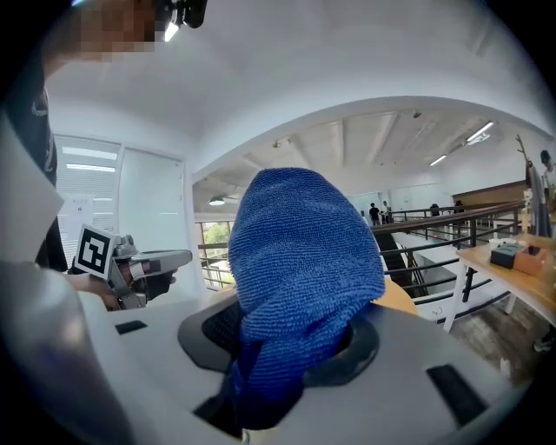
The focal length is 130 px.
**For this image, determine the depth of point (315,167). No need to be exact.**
Roughly 20 ft

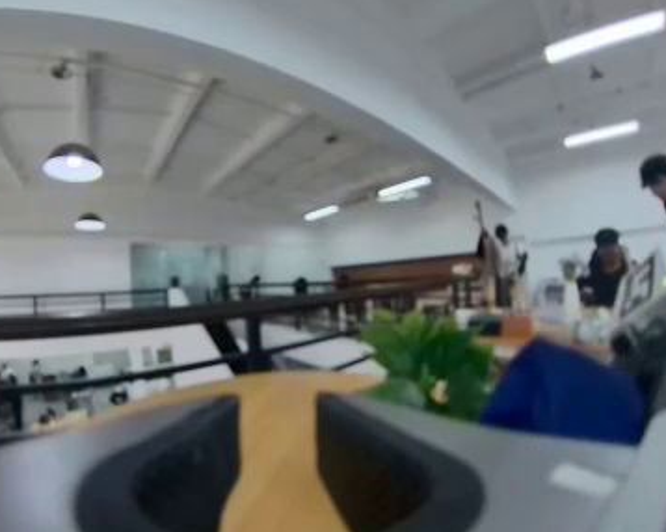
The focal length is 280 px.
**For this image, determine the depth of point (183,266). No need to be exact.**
Roughly 20 ft

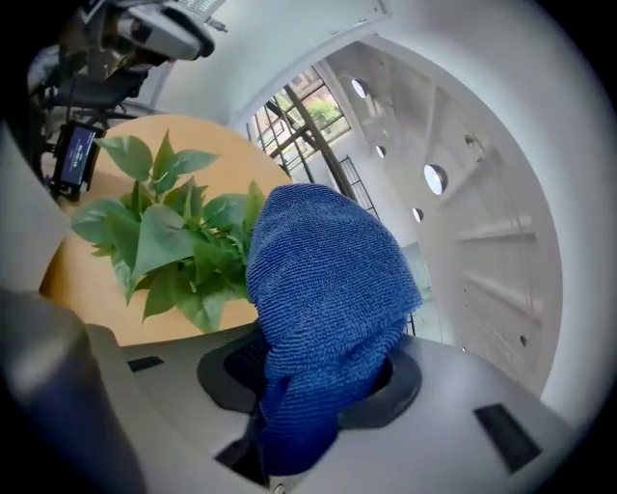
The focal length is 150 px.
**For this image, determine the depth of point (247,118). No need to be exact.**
Roughly 4 ft

